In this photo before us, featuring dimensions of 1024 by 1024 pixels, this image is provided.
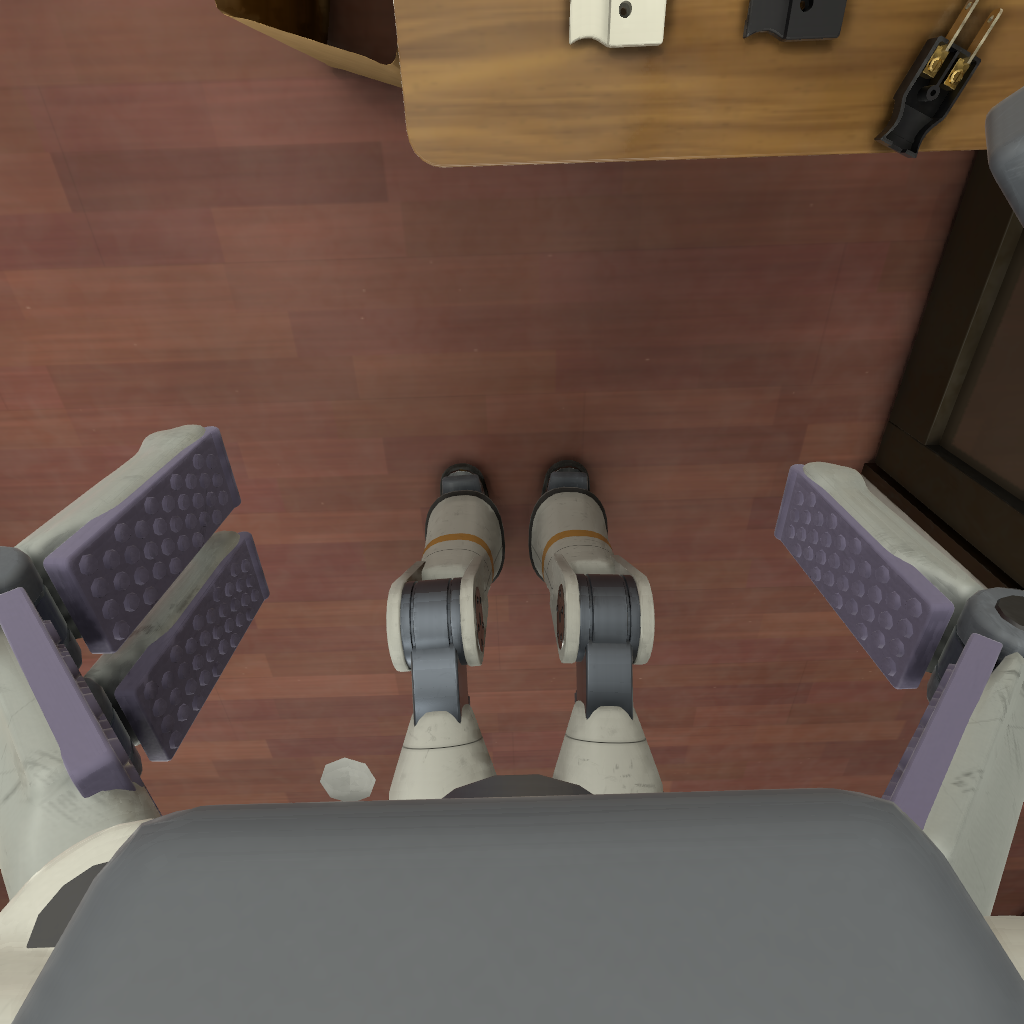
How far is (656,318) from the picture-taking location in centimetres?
82.6

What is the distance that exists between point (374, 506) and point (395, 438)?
0.437 ft

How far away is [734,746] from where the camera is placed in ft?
4.361

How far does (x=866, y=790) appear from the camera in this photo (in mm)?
1425

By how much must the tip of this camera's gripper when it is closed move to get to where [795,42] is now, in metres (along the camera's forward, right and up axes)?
(0.138, 0.131, 0.216)

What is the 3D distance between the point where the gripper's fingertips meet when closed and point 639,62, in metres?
0.259

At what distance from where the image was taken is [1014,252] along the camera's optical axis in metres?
0.693

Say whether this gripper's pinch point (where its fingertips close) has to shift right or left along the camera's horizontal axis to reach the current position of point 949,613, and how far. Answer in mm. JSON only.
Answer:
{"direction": "right", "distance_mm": 65}

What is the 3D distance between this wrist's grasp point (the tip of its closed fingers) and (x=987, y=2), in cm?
34.0

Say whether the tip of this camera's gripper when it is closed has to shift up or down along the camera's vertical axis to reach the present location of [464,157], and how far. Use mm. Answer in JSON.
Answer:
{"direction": "up", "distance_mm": 176}

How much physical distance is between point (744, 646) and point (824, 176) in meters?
0.814

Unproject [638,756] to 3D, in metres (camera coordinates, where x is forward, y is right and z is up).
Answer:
(0.538, 0.116, -0.225)

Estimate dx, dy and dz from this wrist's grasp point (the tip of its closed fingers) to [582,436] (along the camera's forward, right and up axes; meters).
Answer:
(0.787, 0.110, 0.117)

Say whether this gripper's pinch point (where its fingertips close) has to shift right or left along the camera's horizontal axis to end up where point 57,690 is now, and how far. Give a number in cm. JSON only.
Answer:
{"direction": "left", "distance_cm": 4.7}

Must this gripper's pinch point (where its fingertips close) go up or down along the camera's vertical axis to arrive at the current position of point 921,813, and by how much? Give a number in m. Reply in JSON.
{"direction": "down", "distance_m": 0.032}

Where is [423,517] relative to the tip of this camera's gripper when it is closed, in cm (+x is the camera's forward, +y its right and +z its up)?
(86.2, -15.1, -1.0)

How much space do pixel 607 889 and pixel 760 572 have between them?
3.755 feet

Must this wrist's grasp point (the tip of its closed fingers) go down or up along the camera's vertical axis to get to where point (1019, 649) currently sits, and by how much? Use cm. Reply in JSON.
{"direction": "down", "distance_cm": 2.0}

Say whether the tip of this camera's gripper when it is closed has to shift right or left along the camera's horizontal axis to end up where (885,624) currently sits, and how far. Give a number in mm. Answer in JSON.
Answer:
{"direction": "right", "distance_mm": 61}

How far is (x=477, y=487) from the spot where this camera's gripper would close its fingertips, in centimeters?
79.3
